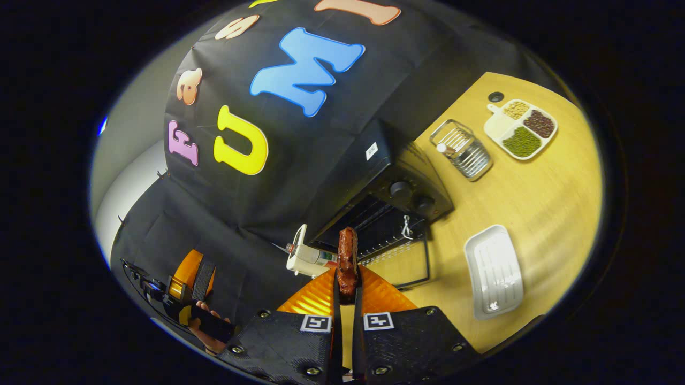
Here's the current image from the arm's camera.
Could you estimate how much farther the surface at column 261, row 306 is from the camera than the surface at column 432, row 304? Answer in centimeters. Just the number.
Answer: 72.9
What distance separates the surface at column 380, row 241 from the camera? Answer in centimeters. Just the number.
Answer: 37.6
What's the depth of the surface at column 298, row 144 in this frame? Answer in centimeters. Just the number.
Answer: 56.9
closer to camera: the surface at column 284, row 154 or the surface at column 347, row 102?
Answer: surface at column 347, row 102
